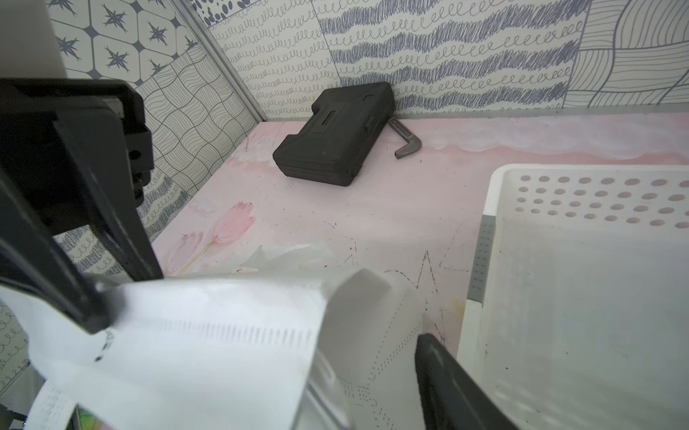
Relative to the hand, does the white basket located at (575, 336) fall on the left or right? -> For the white basket located at (575, 336), it's right.
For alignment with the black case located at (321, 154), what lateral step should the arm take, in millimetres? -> Best guess: 39 millimetres left.
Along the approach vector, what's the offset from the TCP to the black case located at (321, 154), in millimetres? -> Around 369 millimetres to go.
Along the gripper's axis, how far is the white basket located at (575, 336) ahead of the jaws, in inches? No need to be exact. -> 3 inches along the approach axis.
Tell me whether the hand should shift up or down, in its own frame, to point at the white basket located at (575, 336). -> Shift down.
